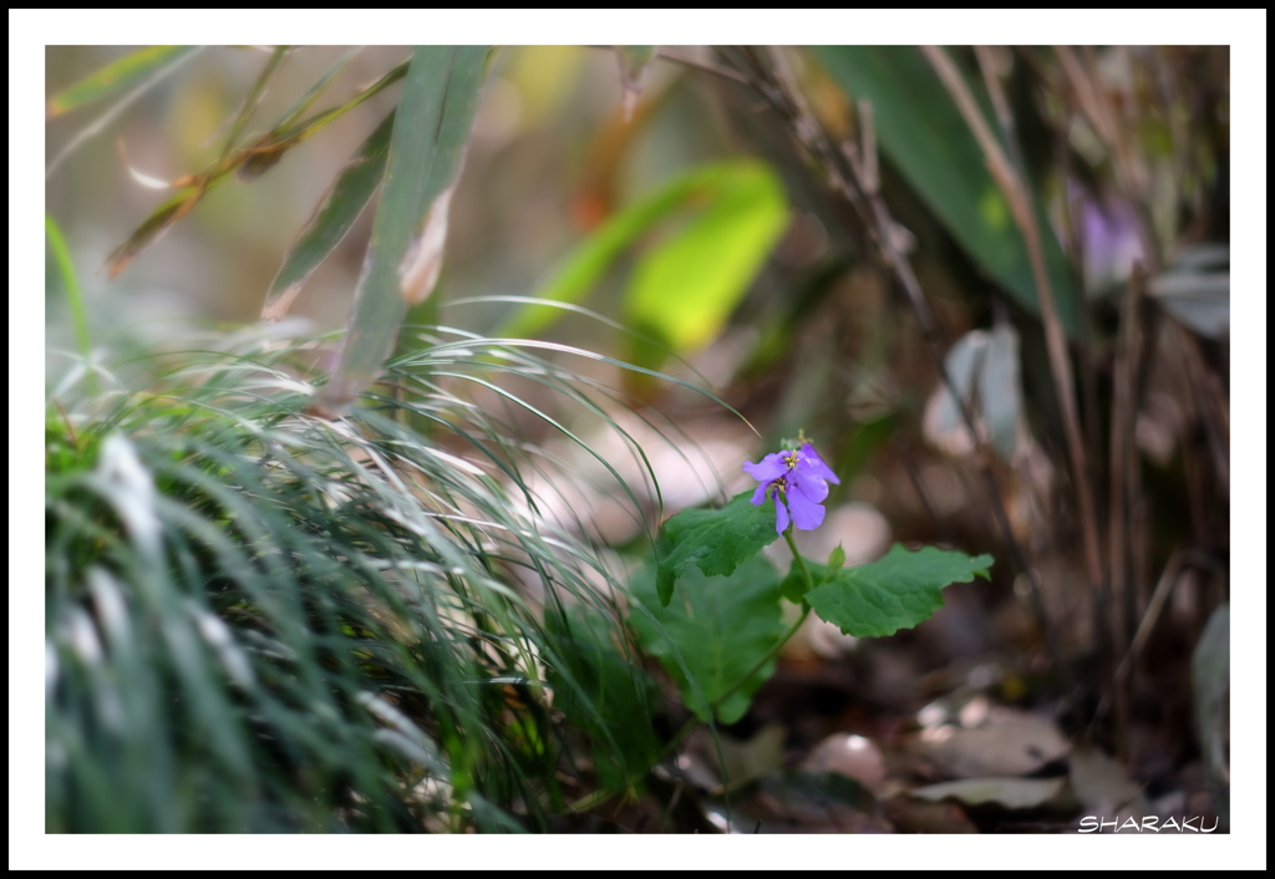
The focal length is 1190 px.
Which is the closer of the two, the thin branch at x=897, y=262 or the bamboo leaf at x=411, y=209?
the bamboo leaf

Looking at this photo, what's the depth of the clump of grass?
about 38.2 centimeters

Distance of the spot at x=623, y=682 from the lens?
about 42.5 centimeters

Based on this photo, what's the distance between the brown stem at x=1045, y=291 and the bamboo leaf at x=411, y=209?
about 28.9 centimeters

